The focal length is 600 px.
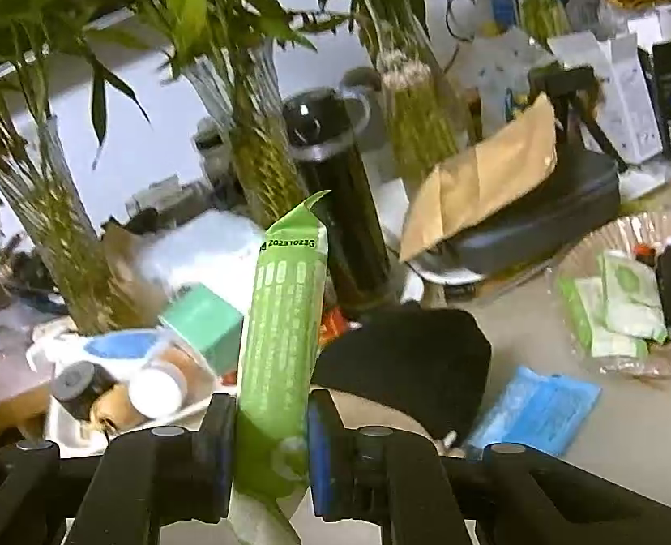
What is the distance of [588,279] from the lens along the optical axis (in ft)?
1.764

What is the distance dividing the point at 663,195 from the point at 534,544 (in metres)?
0.695

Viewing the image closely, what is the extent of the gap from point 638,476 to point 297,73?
3.330 feet

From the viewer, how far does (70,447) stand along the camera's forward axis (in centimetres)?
56.8

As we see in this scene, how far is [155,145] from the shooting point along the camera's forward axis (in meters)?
1.174

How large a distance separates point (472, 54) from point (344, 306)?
0.697 metres

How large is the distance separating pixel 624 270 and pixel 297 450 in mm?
468

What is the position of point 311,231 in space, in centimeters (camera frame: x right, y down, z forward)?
(-0.6, -1.0, 14.7)

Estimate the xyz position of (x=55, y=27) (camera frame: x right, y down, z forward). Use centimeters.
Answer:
(-29.6, -26.4, 56.6)

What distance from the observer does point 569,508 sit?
76 millimetres

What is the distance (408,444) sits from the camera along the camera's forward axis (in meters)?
0.100

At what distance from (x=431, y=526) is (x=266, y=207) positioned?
26.23 inches

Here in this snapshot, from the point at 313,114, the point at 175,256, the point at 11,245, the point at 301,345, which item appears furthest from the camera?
the point at 11,245

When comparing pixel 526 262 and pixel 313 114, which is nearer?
pixel 313 114

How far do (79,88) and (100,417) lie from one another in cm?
81.5

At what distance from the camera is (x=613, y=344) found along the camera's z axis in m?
0.472

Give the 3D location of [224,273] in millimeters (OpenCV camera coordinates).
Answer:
(-114, 1, 623)

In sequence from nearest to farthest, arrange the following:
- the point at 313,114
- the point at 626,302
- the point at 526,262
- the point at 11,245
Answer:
1. the point at 626,302
2. the point at 313,114
3. the point at 526,262
4. the point at 11,245

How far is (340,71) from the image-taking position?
1197mm

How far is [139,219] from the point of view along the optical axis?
0.982 meters

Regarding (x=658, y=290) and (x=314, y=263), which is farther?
(x=658, y=290)

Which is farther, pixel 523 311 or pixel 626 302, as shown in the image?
pixel 523 311

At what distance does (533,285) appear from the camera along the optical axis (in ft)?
1.990
